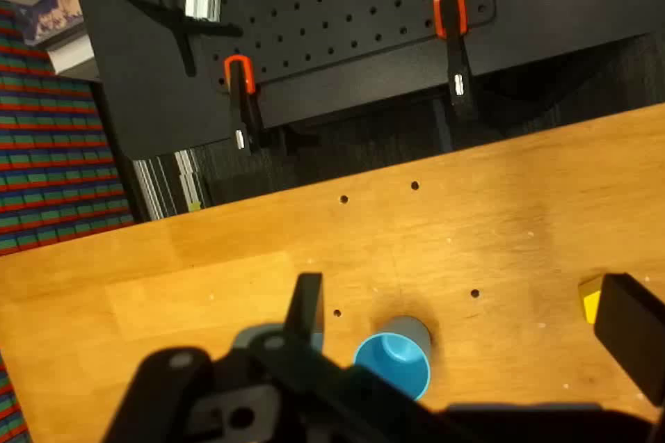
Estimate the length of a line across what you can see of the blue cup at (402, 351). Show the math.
Actual span ~ 7.1 cm
Edge pixels: (375, 334), (430, 368)
Span in pixels = sqrt((430 - 375)**2 + (368 - 334)**2) = 65 px
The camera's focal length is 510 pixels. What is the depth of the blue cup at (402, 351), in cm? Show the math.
Depth = focal length * actual span / span in pixels = 510 * 7.1 / 65 = 55.7 cm
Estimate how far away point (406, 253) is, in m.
0.552
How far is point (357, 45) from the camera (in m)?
0.518
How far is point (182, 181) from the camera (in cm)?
140.5
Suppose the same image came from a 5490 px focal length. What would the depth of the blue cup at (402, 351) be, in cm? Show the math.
Depth = focal length * actual span / span in pixels = 5490 * 7.1 / 65 = 599.7 cm
